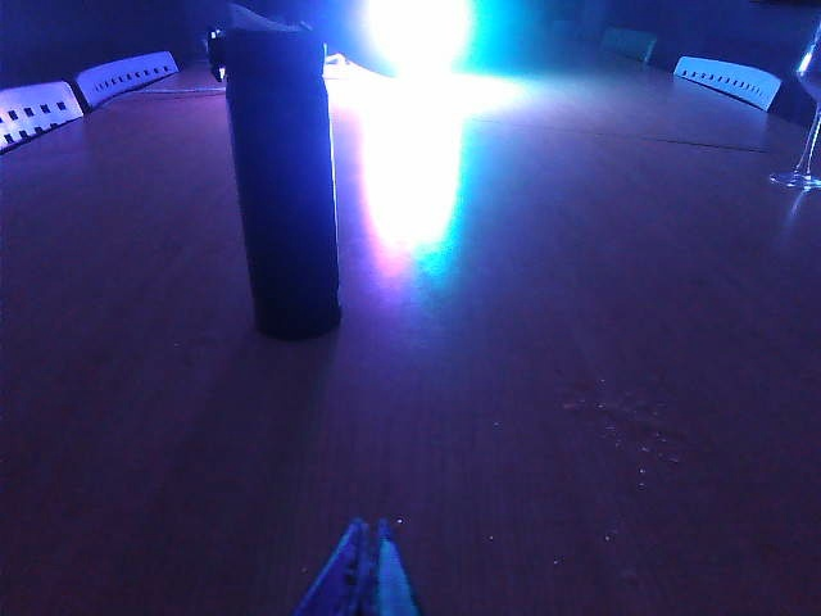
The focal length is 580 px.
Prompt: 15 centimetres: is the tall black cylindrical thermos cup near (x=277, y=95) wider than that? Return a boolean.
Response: False

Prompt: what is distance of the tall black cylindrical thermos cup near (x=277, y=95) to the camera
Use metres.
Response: 0.342

